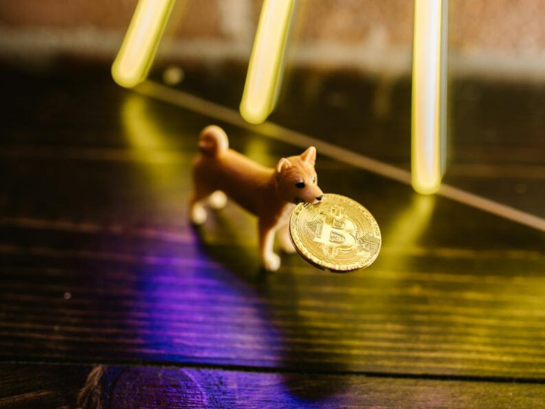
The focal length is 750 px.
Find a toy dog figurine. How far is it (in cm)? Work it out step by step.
Location: (252, 189)
Opposite edges: (195, 161), (317, 202)
Size in pixels = sqrt((317 - 195)^2 + (202 - 161)^2) = 129 px
Real size ≈ 5.8 cm
Distance from the camera = focal length * real size / size in pixels = 750 * 5.8 / 129 = 33.7 cm
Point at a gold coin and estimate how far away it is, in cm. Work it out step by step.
Location: (335, 234)
Opposite edges: (290, 219), (380, 247)
Size in pixels = sqrt((380 - 290)^2 + (247 - 219)^2) = 94 px
Real size ≈ 3.8 cm
Distance from the camera = focal length * real size / size in pixels = 750 * 3.8 / 94 = 30.3 cm
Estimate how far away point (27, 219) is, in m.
0.379
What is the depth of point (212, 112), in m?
0.454
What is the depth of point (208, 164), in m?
0.345
